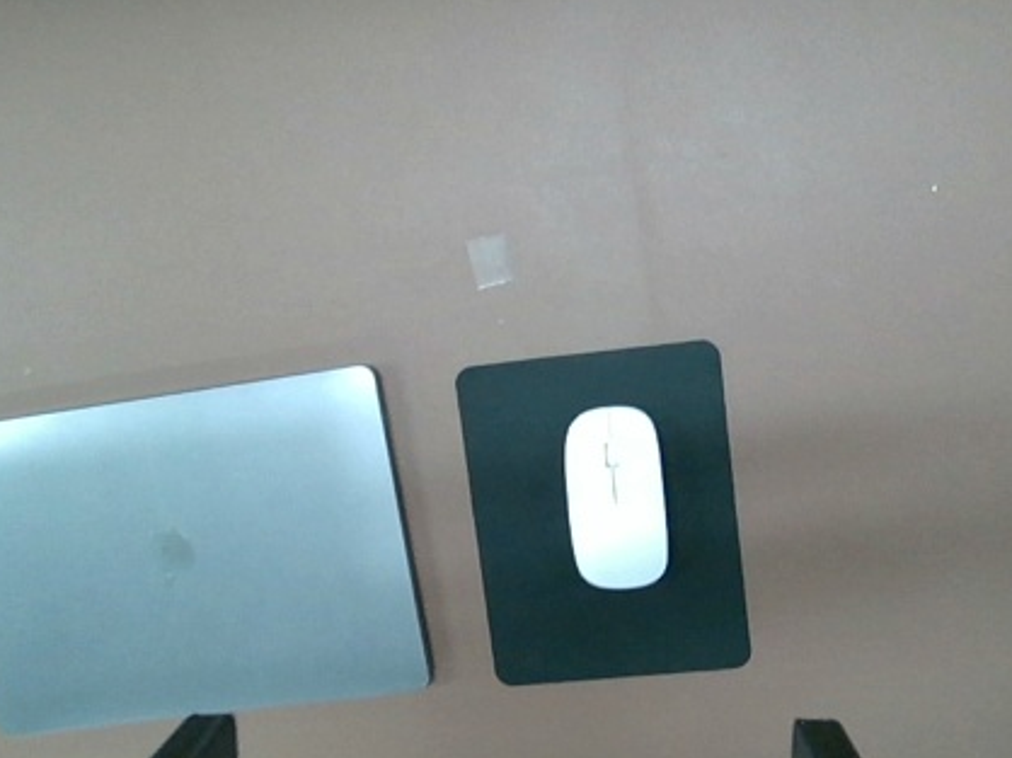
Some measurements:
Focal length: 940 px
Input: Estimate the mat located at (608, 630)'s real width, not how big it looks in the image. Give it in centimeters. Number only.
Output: 16.2
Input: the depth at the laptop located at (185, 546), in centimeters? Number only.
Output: 60.4
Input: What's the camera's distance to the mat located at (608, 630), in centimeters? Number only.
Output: 59.5
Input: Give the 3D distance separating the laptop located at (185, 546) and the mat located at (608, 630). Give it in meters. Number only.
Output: 0.278
